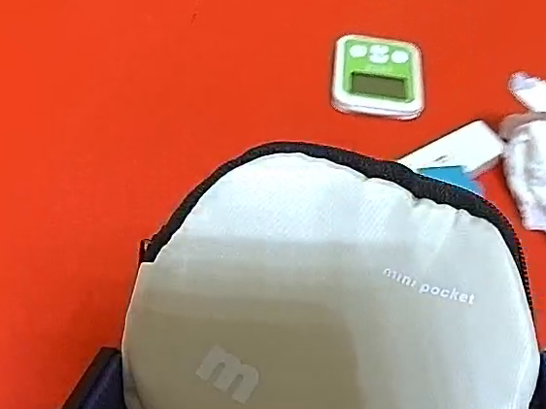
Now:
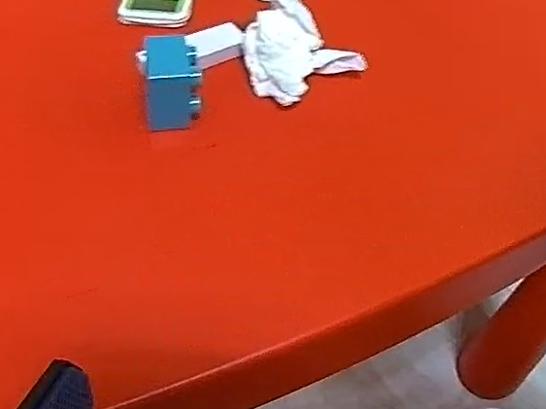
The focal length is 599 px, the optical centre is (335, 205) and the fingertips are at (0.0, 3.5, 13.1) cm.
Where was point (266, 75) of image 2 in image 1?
[537, 203]
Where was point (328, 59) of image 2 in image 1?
out of view
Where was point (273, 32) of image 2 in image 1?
out of view
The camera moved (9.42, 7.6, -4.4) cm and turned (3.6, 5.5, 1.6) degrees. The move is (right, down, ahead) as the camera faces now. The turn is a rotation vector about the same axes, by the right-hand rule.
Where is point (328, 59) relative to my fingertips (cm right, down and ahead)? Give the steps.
In image 1: out of view, so can't triangulate
Depth by eye ≈ 29.5 cm
Right of the camera = (x − centre x) × depth / focal length = (328 − 335) × 29.5 / 599 = -0.3 cm
Down from the camera = (y − centre y) × depth / focal length = (59 − 205) × 29.5 / 599 = -7.2 cm
From the fingertips = (right, down, depth) − fingertips = (-0.3, -7.2, 29.5) − (0.0, 3.5, 13.1) = (-0.3, -10.7, 16.4) cm
If I closed now, would that point be between the fingertips? no
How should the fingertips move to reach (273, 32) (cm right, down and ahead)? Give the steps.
In image 1: out of view, so can't triangulate
Depth by eye ≈ 28.3 cm
Right of the camera ≈ -3.0 cm
Down from the camera ≈ -8.5 cm
From the fingertips = (right, down, depth) − fingertips = (-3.0, -8.5, 28.3) − (0.0, 3.5, 13.1) = (-3.0, -12.0, 15.2) cm
If I closed now, would that point be between the fingertips? no
